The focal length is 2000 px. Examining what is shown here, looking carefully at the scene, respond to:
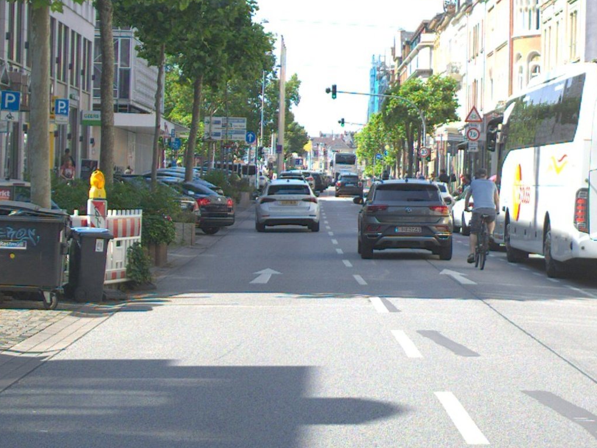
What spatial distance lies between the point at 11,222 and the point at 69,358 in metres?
6.65

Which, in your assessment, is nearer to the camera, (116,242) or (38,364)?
(38,364)

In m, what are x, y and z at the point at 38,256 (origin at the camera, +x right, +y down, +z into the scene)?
(-3.06, 0.38, 23.54)

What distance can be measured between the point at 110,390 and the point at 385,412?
2.43m

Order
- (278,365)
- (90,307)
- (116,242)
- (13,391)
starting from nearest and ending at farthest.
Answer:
1. (13,391)
2. (278,365)
3. (90,307)
4. (116,242)

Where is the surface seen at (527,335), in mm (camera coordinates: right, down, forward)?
(2213, 1072, 19203)

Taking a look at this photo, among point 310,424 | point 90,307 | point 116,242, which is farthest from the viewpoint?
point 116,242

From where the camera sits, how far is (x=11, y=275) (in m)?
23.5

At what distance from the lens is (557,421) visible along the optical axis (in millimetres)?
12490

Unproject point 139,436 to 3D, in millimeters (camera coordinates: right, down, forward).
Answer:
(-949, 1261, 11931)

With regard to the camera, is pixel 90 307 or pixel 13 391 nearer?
pixel 13 391

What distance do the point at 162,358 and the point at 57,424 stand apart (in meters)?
4.69

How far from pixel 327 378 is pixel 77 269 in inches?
420

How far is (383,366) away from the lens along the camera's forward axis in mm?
16499

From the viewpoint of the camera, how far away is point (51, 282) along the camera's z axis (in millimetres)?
23689

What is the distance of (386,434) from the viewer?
11945 millimetres

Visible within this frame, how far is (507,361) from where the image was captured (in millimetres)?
16654

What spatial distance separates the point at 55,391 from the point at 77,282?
30.1 ft

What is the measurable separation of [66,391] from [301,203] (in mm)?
40849

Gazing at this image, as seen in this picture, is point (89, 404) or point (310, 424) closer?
point (310, 424)

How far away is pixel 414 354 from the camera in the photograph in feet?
58.0

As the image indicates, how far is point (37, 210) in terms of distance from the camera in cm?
2348

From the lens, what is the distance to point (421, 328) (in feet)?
66.4
